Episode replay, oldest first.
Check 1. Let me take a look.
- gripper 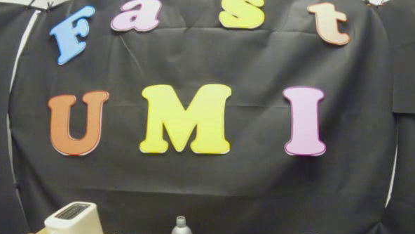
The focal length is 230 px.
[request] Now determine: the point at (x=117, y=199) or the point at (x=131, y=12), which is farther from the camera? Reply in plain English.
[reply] It's the point at (x=131, y=12).
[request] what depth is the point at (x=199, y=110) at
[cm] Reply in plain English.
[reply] Around 88.0 cm.
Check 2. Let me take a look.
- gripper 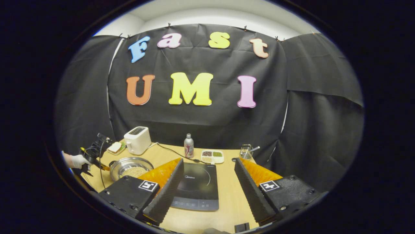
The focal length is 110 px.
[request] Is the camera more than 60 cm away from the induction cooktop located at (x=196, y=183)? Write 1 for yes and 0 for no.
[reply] 0
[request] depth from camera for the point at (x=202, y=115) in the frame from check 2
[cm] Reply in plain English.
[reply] I'd estimate 86.6 cm.
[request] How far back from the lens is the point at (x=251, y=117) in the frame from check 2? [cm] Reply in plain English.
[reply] I'd say 85.1 cm.
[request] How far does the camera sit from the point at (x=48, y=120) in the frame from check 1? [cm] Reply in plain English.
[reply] Maybe 87.6 cm.
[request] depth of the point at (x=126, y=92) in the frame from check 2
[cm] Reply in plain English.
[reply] Estimated at 76.1 cm.
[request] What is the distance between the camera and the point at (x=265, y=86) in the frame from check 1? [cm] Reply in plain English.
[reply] Its depth is about 86.8 cm.
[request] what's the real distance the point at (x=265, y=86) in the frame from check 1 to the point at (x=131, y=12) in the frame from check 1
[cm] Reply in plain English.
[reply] 79.7 cm
